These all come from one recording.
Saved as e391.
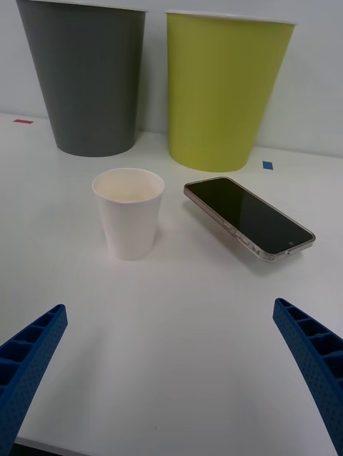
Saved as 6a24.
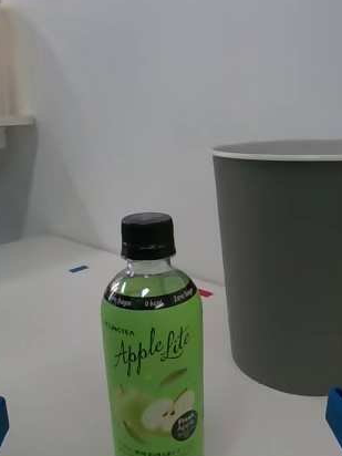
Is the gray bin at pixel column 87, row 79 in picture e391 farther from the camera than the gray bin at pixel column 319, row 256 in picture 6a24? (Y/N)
Y
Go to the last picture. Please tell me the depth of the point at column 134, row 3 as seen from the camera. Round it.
approximately 0.70 meters
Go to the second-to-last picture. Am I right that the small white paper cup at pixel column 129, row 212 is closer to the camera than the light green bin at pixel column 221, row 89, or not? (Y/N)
Y
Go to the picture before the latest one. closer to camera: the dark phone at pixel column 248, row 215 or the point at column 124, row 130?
the dark phone at pixel column 248, row 215
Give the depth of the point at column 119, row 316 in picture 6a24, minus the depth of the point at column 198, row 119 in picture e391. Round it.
-0.22 meters
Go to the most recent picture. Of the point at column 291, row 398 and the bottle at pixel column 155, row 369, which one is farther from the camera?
the point at column 291, row 398
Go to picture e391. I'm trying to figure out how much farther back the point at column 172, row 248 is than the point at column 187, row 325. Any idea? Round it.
approximately 0.08 meters
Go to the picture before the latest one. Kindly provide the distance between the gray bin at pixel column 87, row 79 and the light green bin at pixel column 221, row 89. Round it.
approximately 0.21 meters
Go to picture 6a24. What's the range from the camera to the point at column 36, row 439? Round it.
approximately 0.36 meters
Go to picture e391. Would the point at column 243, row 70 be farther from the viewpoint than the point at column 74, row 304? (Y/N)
Y
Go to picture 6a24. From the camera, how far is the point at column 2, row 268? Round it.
approximately 0.81 meters
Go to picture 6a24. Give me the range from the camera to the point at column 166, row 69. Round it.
approximately 0.68 meters
